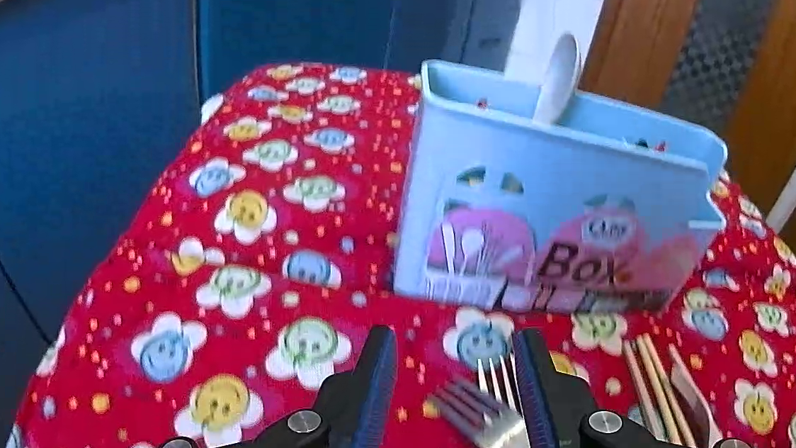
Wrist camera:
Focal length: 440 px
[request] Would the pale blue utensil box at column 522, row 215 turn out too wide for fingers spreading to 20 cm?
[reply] No.
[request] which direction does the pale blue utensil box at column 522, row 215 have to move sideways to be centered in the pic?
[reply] Left.
